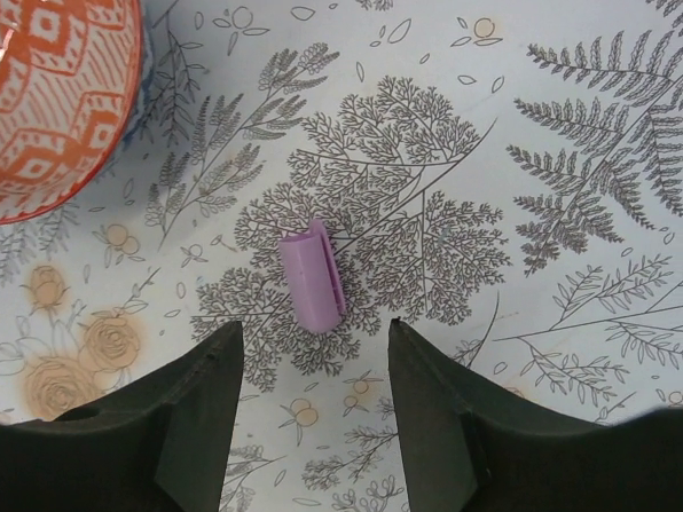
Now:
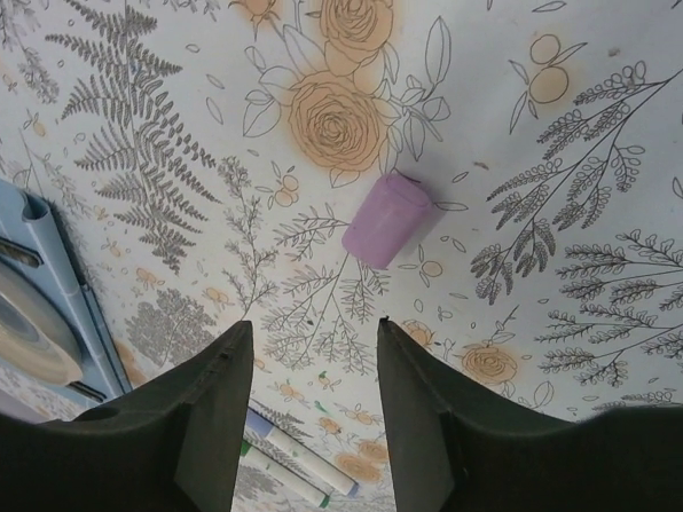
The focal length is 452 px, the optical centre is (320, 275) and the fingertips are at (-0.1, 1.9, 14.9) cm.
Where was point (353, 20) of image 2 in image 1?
[109, 344]
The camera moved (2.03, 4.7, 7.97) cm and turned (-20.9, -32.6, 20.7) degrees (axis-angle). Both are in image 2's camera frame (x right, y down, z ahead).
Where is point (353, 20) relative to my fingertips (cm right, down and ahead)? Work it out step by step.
Same point in image 1: (109, 344)
Lens distortion: small
With the camera's turn undone = (109, 344) rotated by (20.9, 32.6, -20.7) degrees = (383, 197)
Disparity in y = 197 - 20 = 177 px
Pixels from centre = 197 - 275 = -78 px
Depth = (focal length × move down - pixels from centre × move ahead) / disparity = (452 × 4.7 - (-78) × 7.97) / 177 = (2124.4 - (-621.66)) / 177 = 2746.06 / 177 = 15.5 cm
Right of the camera ≈ 1.2 cm
Down from the camera ≈ -8.9 cm
From the fingertips = (right, down, depth) - fingertips = (1.2, -8.9, 15.5) - (-0.1, 1.9, 14.9) = (1.3, -10.8, 0.6) cm
Would closing now pinch that exact spot? no
